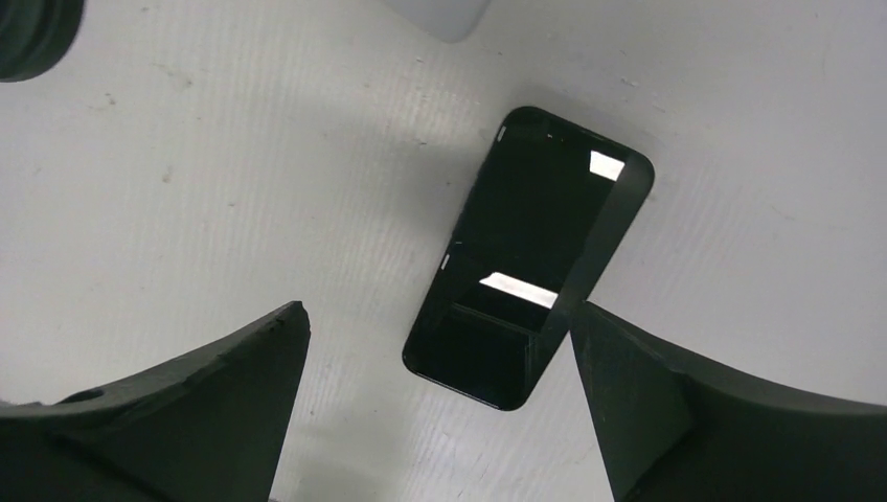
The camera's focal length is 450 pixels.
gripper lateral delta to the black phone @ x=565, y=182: right 0.05 meters
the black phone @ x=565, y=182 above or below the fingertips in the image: above
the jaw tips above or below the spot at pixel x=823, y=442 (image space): above
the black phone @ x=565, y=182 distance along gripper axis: 0.07 meters
